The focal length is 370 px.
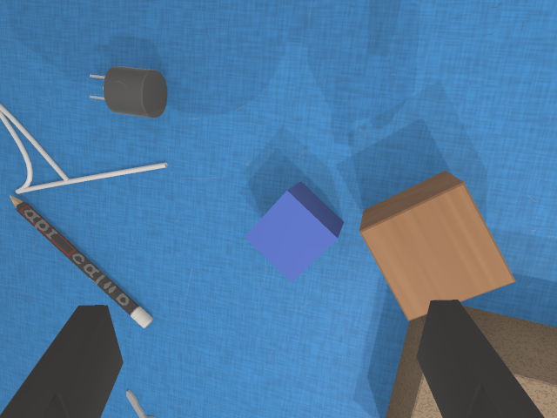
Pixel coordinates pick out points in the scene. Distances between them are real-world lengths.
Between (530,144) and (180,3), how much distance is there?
0.220 metres

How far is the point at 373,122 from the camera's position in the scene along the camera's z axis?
21.6 centimetres

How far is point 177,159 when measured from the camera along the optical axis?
0.833ft

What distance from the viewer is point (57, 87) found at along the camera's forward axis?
0.876ft

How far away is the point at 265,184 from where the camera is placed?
24.1cm

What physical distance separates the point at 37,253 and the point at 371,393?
279mm

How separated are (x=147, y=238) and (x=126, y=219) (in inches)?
0.82

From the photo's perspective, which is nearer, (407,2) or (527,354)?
(527,354)

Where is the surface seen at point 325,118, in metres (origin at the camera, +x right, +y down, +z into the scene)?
(0.028, -0.054, 0.223)

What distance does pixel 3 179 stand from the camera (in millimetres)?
297

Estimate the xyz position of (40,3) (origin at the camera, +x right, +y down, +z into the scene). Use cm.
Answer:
(-16.5, -14.2, 25.7)

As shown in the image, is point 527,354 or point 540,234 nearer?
point 527,354

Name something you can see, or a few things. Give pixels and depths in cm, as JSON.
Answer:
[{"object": "charger", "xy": [134, 91], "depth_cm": 22.0}, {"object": "block", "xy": [295, 231], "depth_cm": 20.3}, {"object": "pencil", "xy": [82, 262], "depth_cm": 28.3}, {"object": "cube", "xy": [433, 245], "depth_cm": 17.2}]

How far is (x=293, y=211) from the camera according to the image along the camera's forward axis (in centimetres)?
20.1

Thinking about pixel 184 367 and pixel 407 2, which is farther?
pixel 184 367

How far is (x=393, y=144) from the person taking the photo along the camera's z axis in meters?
0.216

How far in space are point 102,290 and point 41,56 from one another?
0.178 metres

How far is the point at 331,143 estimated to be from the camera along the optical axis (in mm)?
225
